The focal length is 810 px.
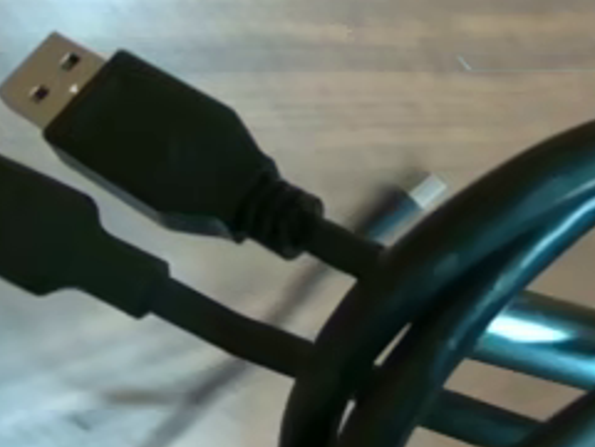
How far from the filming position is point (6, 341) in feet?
0.88

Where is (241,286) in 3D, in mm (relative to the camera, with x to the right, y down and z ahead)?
(-20, 23, 296)

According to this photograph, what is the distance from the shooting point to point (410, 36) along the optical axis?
0.991 ft

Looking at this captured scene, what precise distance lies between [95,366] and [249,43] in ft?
0.41

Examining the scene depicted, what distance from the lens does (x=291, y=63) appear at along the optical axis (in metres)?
0.29

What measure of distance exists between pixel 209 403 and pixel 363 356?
9.10 inches

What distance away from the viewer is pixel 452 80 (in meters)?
0.31

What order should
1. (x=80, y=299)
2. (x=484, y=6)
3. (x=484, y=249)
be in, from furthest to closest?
(x=484, y=6) > (x=80, y=299) > (x=484, y=249)

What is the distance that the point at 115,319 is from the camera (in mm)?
280

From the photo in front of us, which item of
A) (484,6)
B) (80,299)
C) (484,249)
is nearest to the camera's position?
(484,249)

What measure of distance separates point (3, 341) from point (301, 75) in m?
0.14

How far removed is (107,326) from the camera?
0.920 ft

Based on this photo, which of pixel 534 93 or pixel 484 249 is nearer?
pixel 484 249

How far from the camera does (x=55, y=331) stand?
0.898ft

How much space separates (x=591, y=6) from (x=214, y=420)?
0.742 ft

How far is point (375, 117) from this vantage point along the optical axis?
30.3 cm

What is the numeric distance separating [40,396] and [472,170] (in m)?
0.18

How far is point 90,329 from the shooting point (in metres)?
0.28

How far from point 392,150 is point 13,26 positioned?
0.464ft

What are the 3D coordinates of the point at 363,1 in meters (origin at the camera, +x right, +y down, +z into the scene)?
(0.024, -0.080, 0.291)

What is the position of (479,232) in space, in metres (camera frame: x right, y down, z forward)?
(0.017, 0.001, 0.074)

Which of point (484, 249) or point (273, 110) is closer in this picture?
point (484, 249)

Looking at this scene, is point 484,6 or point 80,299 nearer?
point 80,299
